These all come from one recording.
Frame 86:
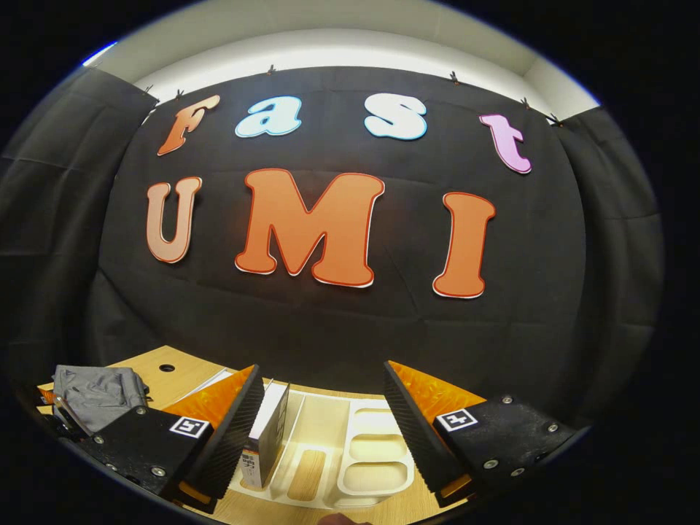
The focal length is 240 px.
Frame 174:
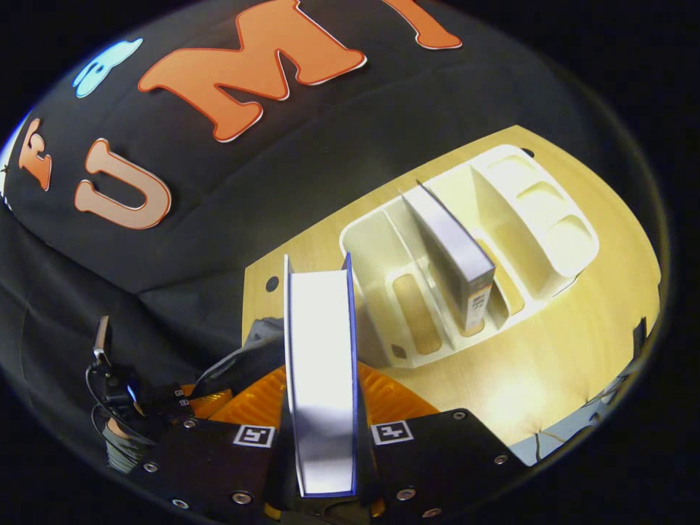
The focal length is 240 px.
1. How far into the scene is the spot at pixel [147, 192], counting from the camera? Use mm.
372mm
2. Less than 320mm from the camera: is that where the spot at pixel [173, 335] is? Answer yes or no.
No
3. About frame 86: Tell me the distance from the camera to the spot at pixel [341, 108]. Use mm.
533mm
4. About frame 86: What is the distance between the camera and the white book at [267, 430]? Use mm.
201mm
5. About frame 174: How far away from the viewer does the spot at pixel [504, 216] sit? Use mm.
307mm
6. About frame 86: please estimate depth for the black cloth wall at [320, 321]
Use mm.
557mm
